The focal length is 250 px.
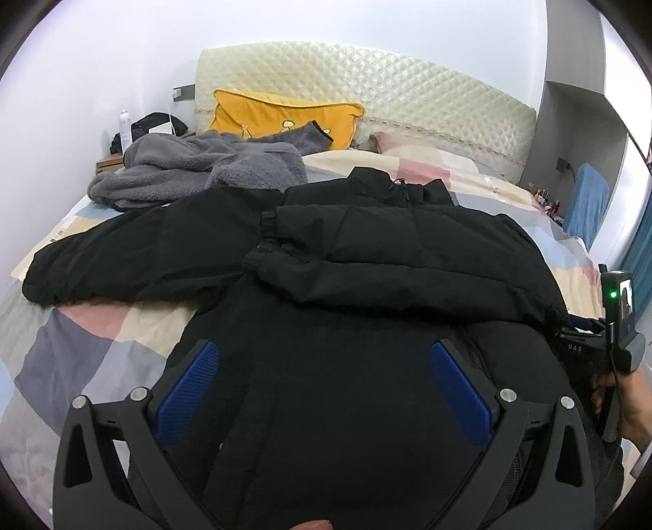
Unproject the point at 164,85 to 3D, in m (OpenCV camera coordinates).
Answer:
(-0.882, -1.022, 0.901)

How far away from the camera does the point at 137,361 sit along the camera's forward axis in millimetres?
190

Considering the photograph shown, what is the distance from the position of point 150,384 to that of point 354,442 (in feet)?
0.612

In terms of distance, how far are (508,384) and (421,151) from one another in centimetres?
86.8

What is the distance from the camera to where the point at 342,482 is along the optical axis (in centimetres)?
10.7

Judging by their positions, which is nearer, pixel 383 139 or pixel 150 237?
pixel 150 237

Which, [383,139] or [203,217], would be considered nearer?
[203,217]

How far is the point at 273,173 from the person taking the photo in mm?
443

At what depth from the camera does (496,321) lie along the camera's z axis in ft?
0.732

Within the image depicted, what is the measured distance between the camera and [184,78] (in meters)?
0.892

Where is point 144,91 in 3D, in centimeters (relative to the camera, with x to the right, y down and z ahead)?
(-104.2, -103.5, 89.3)

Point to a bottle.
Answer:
(124,126)

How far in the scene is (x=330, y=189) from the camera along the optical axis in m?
0.404

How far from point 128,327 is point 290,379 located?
0.683 ft

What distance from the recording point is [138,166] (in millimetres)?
483

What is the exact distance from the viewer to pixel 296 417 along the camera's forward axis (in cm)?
14.9

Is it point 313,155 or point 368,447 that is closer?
point 368,447

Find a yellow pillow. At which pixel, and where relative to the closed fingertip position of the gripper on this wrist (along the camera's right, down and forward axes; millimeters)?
(281, 118), offset (-160, -619, 716)

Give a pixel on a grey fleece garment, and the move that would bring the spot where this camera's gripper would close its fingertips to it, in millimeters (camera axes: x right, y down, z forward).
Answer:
[196,167], offset (-286, -262, 352)

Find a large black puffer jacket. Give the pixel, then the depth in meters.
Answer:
(367, 261), 0.258 meters

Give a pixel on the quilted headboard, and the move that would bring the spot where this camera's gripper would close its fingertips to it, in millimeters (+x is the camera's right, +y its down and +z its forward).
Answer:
(408, 86), offset (373, -832, 706)

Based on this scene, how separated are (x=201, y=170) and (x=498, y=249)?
0.577 m
